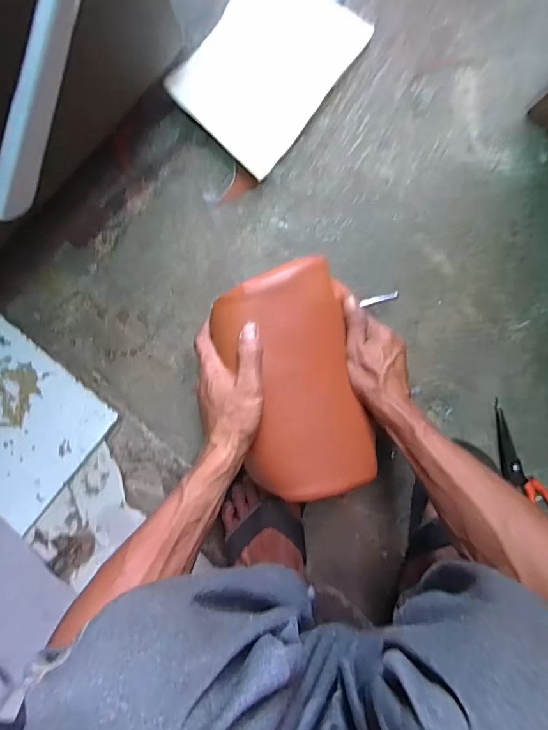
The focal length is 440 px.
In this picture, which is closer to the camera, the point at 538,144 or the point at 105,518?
the point at 538,144

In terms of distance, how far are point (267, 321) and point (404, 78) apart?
1.117 ft

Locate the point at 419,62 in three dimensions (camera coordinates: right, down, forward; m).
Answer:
(0.172, -0.360, 0.494)

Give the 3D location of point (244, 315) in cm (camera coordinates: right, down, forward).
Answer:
(-3.1, -5.3, 44.9)

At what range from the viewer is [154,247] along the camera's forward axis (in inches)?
22.18

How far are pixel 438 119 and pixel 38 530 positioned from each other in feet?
2.46

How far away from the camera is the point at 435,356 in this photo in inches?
22.36

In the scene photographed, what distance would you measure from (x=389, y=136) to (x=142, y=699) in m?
0.56

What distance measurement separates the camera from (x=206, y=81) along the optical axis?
0.49 meters

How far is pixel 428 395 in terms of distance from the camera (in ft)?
1.89

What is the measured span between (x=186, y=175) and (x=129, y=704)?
51.6 cm

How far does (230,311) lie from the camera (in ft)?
1.48

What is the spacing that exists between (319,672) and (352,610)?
0.26 meters

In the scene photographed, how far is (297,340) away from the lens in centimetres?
47.0

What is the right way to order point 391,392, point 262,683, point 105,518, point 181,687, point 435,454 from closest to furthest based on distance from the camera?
point 181,687
point 262,683
point 435,454
point 391,392
point 105,518

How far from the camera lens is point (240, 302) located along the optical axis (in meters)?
0.45

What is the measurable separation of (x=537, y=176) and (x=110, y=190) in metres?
0.53

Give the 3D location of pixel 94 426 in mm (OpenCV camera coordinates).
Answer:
(-242, 80, 603)

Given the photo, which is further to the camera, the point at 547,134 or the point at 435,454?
the point at 547,134

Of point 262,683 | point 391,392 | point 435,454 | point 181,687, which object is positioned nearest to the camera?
point 181,687

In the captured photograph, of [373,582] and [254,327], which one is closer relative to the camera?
[254,327]

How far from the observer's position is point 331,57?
494 mm

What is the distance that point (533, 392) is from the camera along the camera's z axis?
1.852ft
